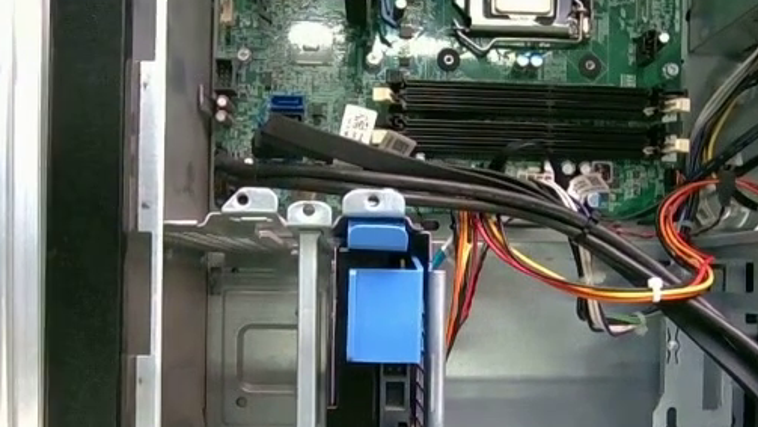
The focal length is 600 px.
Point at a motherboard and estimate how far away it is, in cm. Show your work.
Position in the image: (514, 44)
Edge pixels: (215, 61), (682, 66)
Span in pixels = sqrt((682 - 215)**2 + (66 - 61)**2) = 467 px
Physical span ~ 24.3 cm
Distance = focal length * physical span / span in pixels = 600 * 24.3 / 467 = 31.2 cm
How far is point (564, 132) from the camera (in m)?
0.304
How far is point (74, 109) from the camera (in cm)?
14.6
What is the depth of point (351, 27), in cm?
30.6
